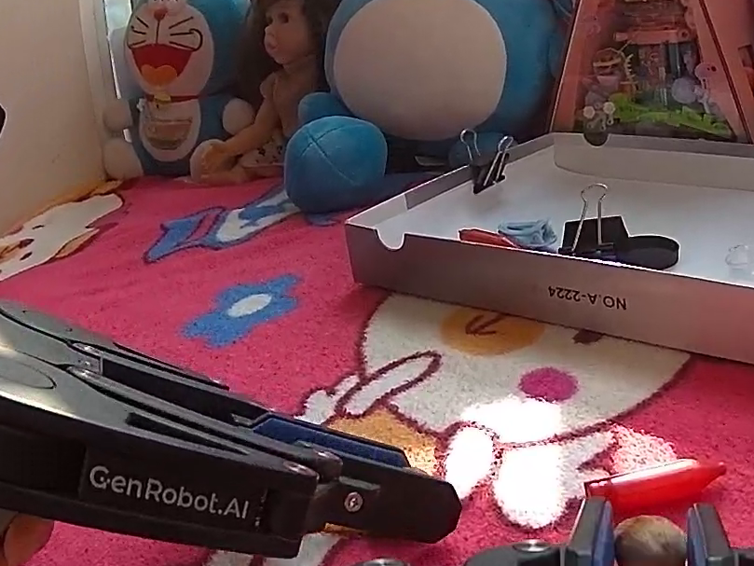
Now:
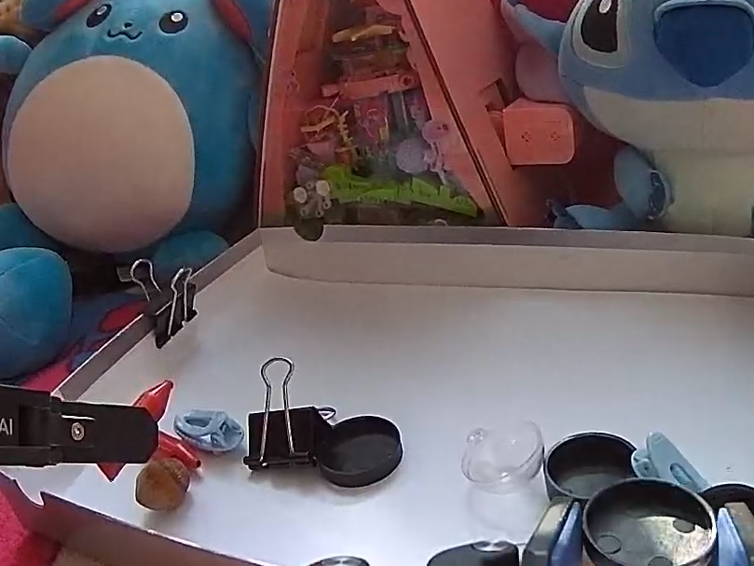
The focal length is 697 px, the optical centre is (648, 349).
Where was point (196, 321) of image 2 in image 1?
[503, 183]
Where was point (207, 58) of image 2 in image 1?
[520, 1]
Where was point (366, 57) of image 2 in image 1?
[652, 14]
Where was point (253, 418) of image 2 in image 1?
[569, 225]
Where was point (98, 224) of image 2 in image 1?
[413, 113]
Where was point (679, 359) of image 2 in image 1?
out of view
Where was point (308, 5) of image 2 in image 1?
out of view
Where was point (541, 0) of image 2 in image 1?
out of view
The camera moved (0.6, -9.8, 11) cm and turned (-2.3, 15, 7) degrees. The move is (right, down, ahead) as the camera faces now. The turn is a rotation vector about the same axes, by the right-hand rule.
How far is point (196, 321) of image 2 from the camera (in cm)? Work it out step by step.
Match in image 1: (503, 183)
Lens distortion: too large to triangulate
Depth by eye: about 31.7 cm
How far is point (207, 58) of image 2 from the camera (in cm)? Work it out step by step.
Match in image 1: (520, 1)
Lens distortion: too large to triangulate
Depth by eye: about 33.0 cm
